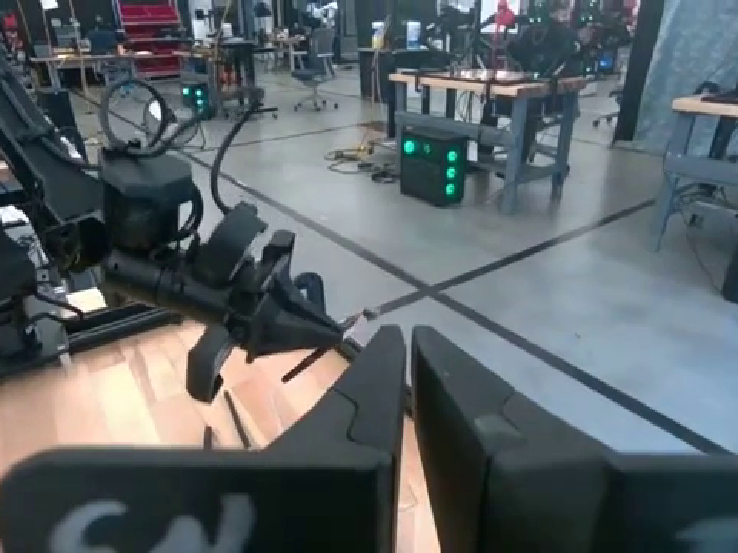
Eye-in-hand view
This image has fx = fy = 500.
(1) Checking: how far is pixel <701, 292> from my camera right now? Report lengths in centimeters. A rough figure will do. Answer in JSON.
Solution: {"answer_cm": 247}
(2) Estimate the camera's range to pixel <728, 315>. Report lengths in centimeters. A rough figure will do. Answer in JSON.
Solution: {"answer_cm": 228}
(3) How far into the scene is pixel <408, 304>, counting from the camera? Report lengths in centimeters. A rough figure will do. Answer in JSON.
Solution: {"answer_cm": 237}
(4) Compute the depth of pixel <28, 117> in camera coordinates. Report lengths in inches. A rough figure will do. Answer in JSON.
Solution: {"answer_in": 17}
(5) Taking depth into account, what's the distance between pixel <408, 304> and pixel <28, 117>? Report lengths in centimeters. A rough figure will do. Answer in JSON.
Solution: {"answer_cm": 201}
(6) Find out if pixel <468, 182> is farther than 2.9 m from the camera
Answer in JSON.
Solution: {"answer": true}
